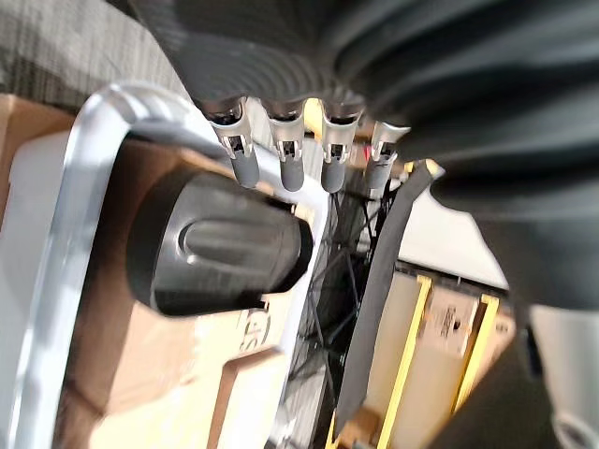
Q: The spot at (514, 385) is less than 8 cm from camera, true? (Y/N)
A: N
Q: The spot at (97, 36) is less than 110 cm from camera, true? (Y/N)
A: Y
Q: The spot at (97, 168) is less than 50 cm from camera, true? (Y/N)
A: Y
Q: The spot at (63, 45) is less than 30 cm from camera, true? (Y/N)
A: N
Q: The spot at (582, 316) is less than 10 cm from camera, true? (Y/N)
A: Y
Q: The spot at (569, 316) is less than 10 cm from camera, true? (Y/N)
A: Y
